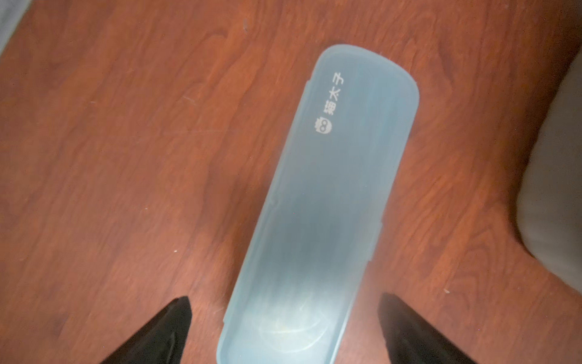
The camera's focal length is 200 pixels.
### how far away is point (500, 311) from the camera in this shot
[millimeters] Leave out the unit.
153

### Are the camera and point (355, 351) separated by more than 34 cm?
No

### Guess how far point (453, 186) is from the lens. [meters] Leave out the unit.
0.151

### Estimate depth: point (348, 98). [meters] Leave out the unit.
0.130

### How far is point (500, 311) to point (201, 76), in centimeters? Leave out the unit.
27.3

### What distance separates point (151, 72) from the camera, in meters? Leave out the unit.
0.141

